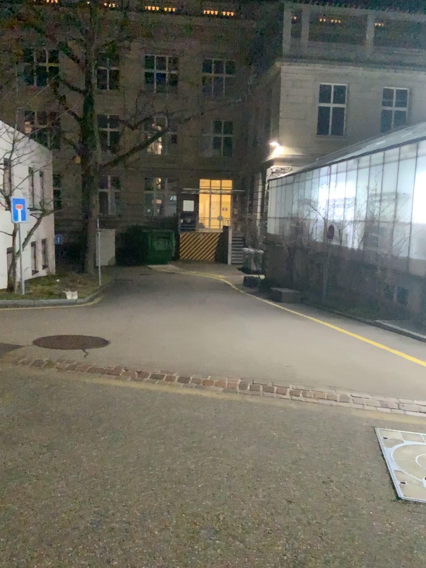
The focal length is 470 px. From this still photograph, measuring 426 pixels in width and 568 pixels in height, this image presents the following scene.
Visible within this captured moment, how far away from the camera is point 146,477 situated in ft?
10.1

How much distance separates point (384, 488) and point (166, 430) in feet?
5.41

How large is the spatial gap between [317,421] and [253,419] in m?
0.56

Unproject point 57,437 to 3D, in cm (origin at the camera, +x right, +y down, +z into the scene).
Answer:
(-116, 120, 355)

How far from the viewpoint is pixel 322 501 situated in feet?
9.59

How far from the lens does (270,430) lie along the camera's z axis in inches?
154

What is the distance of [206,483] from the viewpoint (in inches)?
120

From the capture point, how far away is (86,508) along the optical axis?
8.90 ft

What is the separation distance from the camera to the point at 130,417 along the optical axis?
399 centimetres

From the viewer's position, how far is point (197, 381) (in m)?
4.91

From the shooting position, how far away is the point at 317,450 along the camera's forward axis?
3590 mm

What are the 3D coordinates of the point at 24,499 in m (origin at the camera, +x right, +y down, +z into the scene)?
(-1.10, 1.29, 2.76)

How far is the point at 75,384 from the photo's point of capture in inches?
183

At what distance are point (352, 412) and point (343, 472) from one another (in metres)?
1.13

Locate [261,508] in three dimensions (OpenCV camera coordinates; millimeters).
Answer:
(297, 1376, 2822)
